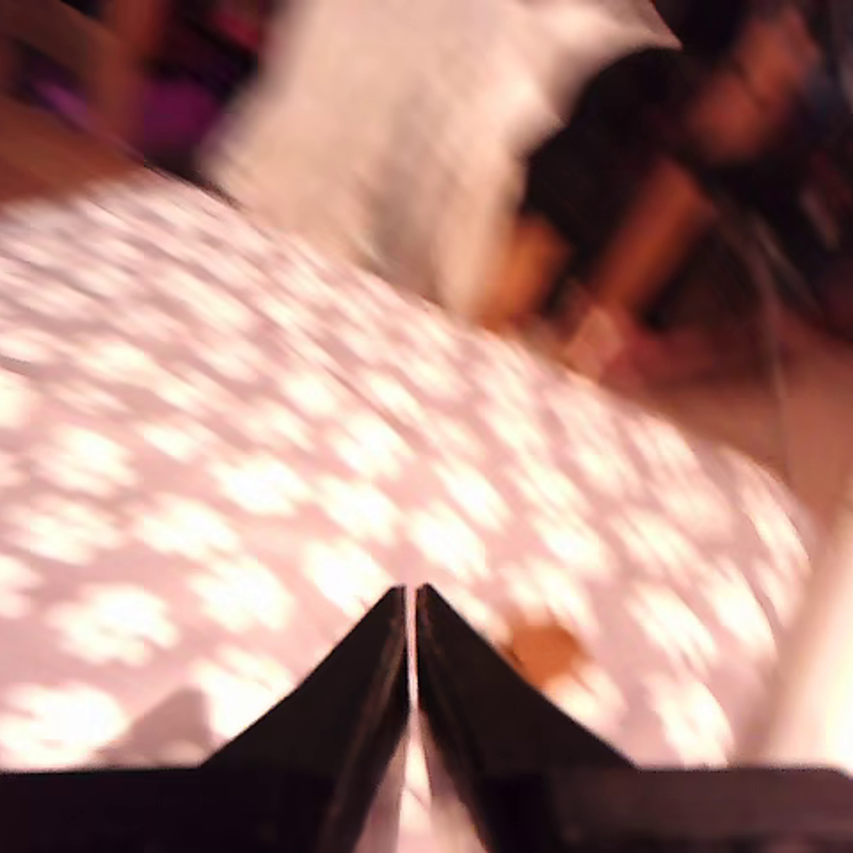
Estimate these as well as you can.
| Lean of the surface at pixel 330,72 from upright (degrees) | 12 |
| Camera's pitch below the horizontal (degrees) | 35 |
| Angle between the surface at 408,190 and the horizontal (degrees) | 89 |
